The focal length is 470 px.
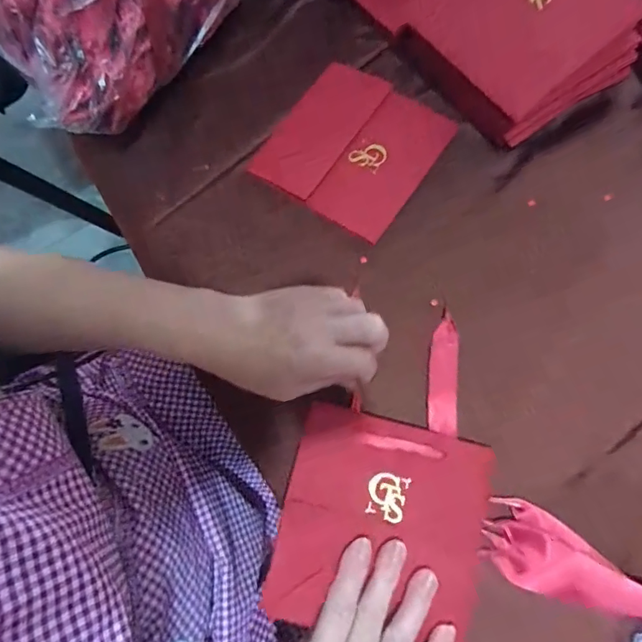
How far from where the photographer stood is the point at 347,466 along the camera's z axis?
1.147ft

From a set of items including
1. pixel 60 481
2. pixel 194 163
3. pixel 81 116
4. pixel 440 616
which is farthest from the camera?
pixel 194 163

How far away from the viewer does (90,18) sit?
1.156 ft

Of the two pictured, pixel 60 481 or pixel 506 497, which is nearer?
pixel 60 481

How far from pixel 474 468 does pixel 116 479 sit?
0.27m

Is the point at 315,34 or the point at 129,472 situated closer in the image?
the point at 129,472

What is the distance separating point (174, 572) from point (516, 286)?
0.34m

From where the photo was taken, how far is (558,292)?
1.238 feet

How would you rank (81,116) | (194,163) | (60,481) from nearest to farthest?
(60,481), (81,116), (194,163)

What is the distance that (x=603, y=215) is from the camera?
0.40m

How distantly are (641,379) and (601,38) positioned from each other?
277mm

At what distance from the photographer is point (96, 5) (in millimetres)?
347

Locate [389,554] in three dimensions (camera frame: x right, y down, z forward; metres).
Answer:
(0.047, 0.158, 0.330)

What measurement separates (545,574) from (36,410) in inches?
13.73

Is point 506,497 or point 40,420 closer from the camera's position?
point 40,420

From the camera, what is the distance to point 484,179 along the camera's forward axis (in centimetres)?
40.6

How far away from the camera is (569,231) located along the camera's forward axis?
1.285 ft

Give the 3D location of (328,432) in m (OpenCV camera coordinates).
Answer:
(0.005, 0.080, 0.348)

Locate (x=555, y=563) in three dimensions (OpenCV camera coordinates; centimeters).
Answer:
(16.0, 16.5, 32.9)

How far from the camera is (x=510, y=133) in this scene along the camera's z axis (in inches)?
15.36

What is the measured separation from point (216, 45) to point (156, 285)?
263 mm

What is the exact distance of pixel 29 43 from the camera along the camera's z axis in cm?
35.3

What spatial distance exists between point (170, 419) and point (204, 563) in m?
0.12
